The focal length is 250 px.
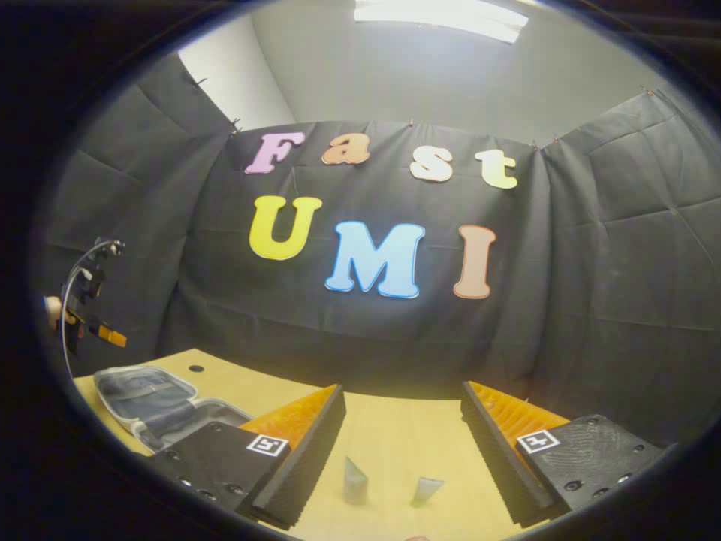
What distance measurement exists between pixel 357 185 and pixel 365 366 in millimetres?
761

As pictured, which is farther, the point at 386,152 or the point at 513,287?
the point at 386,152

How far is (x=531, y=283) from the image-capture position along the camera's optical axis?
712mm

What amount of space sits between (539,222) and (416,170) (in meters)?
0.56

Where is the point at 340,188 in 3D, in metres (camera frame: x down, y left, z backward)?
(-0.364, 0.089, -0.898)

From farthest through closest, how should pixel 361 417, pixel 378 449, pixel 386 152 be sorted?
pixel 386 152 > pixel 361 417 > pixel 378 449

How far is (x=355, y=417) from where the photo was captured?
1.674 ft

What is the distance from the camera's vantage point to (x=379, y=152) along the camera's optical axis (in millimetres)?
908

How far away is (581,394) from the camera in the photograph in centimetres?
39.7

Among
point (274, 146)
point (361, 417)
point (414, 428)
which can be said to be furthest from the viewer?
point (274, 146)

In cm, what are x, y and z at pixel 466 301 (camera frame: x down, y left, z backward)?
(12.2, -36.2, -75.3)

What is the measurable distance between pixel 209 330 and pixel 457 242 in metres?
1.11

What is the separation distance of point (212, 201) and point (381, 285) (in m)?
0.96

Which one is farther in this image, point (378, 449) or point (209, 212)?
point (209, 212)

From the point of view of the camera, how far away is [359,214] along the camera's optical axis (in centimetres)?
86.6

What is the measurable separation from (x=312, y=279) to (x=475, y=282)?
1.888 ft

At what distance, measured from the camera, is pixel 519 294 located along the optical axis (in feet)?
2.35

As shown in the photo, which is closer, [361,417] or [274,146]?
[361,417]

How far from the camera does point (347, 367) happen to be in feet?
2.55

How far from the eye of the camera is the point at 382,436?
0.42 meters

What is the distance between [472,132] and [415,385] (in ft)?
4.19

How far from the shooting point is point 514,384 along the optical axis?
0.66m

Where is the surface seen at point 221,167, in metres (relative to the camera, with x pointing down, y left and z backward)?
(-0.628, 0.790, -1.025)
